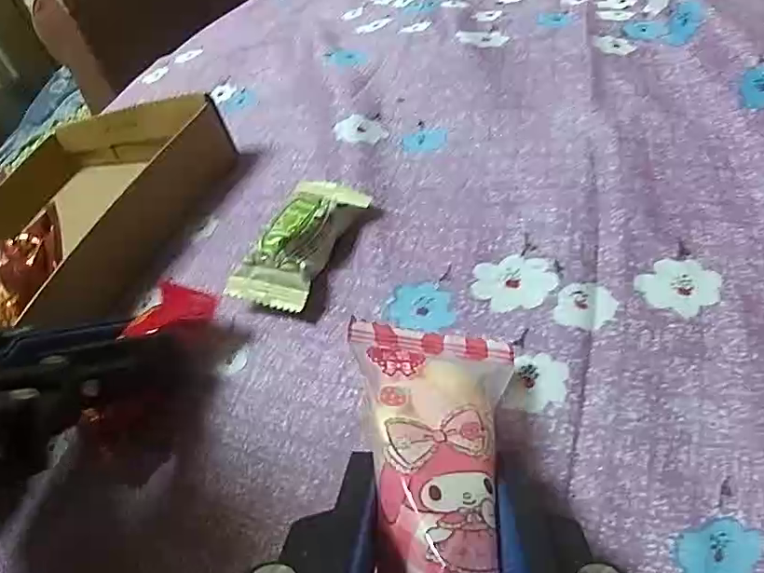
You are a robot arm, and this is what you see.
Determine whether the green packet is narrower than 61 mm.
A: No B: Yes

B

